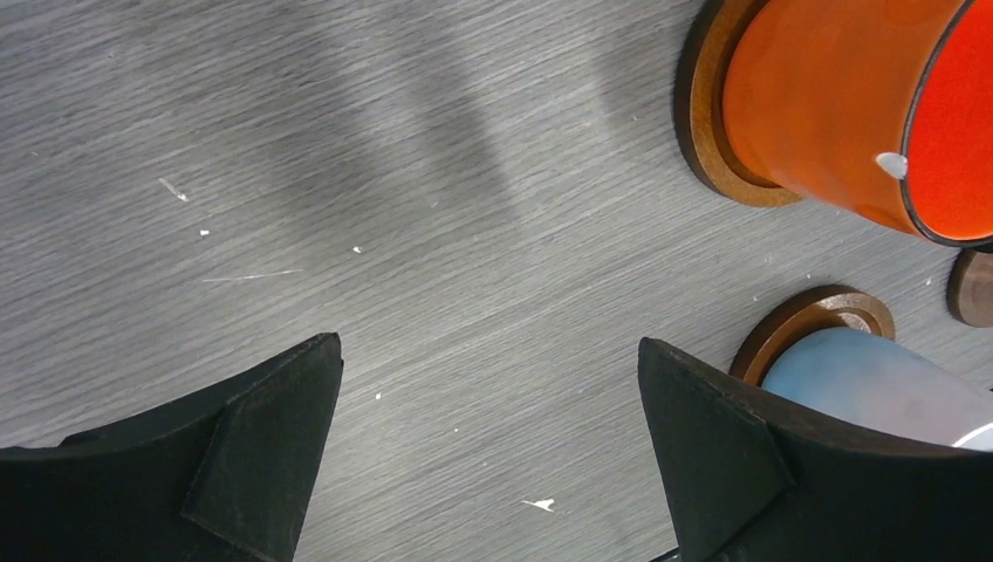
the orange cup at (856,102) left or right of hand = right
L/R of the light blue cup at (846,374) w.r.t. gripper = right
the light blue cup at (846,374) forward offset from the fingertips along the gripper's pointing direction = 43mm
